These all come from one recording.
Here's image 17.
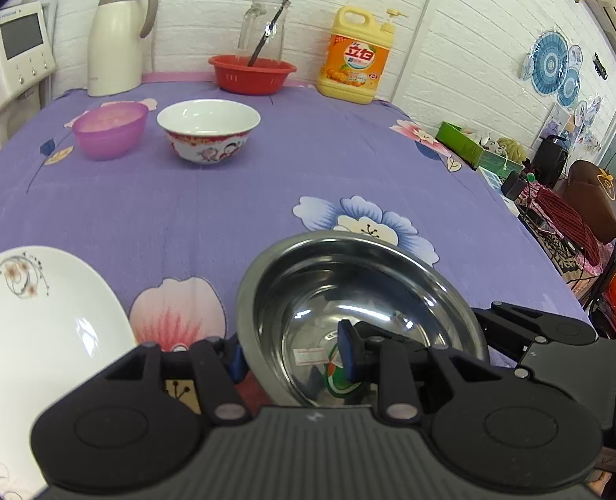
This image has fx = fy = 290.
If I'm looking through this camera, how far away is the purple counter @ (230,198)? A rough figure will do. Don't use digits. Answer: twenty-six centimetres
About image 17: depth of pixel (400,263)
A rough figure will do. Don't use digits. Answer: eighteen centimetres
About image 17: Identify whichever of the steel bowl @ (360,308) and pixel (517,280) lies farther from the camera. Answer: pixel (517,280)
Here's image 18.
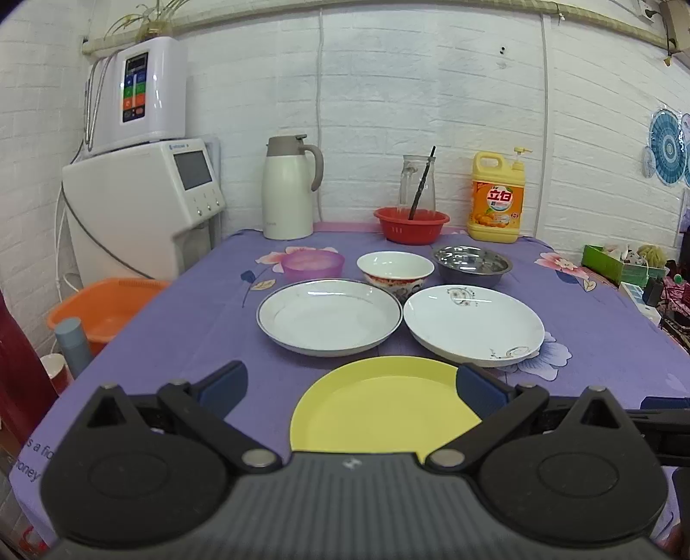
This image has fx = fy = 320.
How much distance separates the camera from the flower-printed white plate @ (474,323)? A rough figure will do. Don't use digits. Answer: forty centimetres
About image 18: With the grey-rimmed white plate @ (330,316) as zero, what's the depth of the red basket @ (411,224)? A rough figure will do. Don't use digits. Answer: twenty-eight centimetres
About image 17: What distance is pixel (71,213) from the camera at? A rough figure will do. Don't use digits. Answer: twenty centimetres
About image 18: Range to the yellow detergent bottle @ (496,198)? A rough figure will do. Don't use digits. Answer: seventy-four centimetres
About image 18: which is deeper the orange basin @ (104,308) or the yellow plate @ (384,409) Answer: the orange basin
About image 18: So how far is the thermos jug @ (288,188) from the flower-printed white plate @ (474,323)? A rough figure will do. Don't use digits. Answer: fifty-three centimetres
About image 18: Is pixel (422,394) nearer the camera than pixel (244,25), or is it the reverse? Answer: pixel (422,394)
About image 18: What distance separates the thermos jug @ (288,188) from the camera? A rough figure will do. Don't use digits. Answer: seventy-two centimetres
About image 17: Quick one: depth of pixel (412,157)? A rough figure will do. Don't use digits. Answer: forty-five centimetres
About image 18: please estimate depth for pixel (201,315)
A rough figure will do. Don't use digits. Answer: forty-one centimetres
